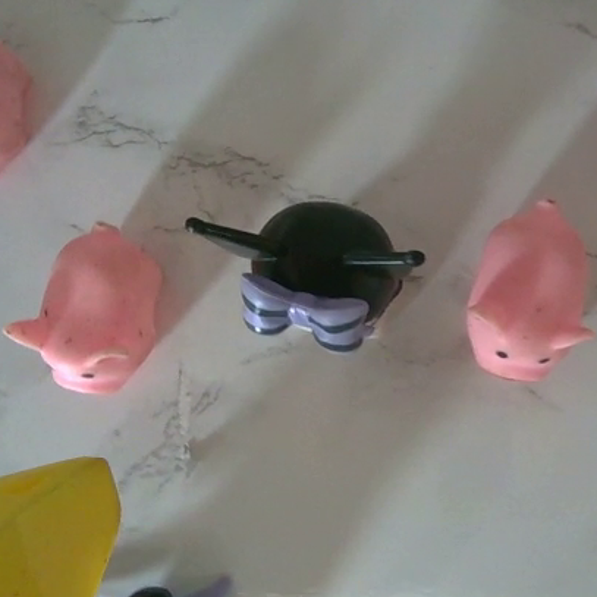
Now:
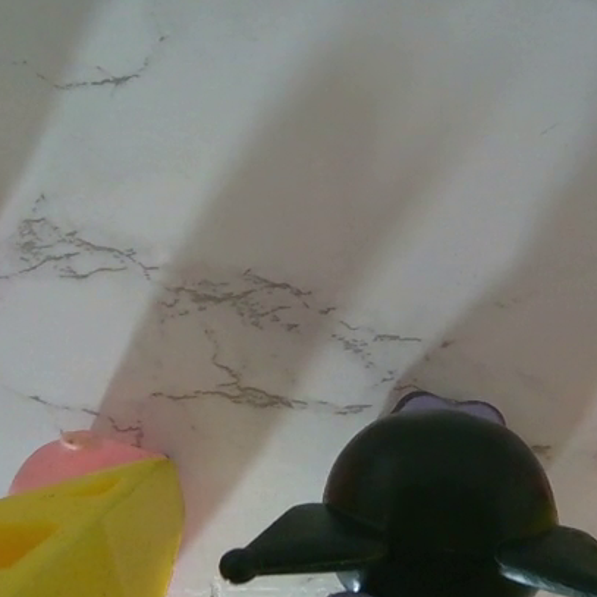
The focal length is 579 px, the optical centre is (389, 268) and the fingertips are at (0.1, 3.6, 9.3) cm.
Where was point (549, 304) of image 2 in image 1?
[427, 181]
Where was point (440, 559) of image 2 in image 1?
[314, 257]
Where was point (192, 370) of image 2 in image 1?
[183, 212]
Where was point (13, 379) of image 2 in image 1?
[61, 212]
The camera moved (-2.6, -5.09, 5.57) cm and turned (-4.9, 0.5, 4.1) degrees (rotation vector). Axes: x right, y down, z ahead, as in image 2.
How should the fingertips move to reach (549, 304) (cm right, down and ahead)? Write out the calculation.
Match in image 1: (427, 181)
Lens distortion: small
Corrected for the turn = (427, 181) rotated by (4.9, -0.5, -4.1) degrees = (414, 127)
Parallax in y = 127 - 304 = -177 px
Pixels from centre = 127 - 268 = -141 px
Depth = (focal length * move down - pixels from centre * move ahead) / parallax = (579 * (-5.09) - (-141) * 5.57) / (-177) = (-2947.11 - (-785.37)) / (-177) = -2161.74 / (-177) = 12.2 cm
Right of the camera = (x - centre x) * depth / focal length = (549 - 389) * 12.2 / 579 = 3.4 cm
Down from the camera = (y - centre y) * depth / focal length = (304 - 268) * 12.2 / 579 = 0.8 cm
Offset = (right, down, depth) - fingertips = (3.4, 0.8, 12.2) - (0.1, 3.6, 9.3) = (3.3, -2.8, 2.9) cm
Between the fingers? no
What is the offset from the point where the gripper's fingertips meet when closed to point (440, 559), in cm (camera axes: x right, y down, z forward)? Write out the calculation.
Match in image 1: (314, 257)
Lens distortion: small
Corrected for the turn = (314, 257) rotated by (4.9, -0.5, -4.1) degrees = (306, 213)
Parallax in y = 213 - 559 = -346 px
Pixels from centre = 213 - 268 = -55 px
Depth = (focal length * move down - pixels from centre * move ahead) / parallax = (579 * (-5.09) - (-55) * 5.57) / (-346) = (-2947.11 - (-306.35)) / (-346) = -2640.76 / (-346) = 7.6 cm
Right of the camera = (x - centre x) * depth / focal length = (440 - 389) * 7.6 / 579 = 0.7 cm
Down from the camera = (y - centre y) * depth / focal length = (559 - 268) * 7.6 / 579 = 3.8 cm
Offset = (right, down, depth) - fingertips = (0.7, 3.8, 7.6) - (0.1, 3.6, 9.3) = (0.6, 0.2, -1.7) cm
Between the fingers? yes
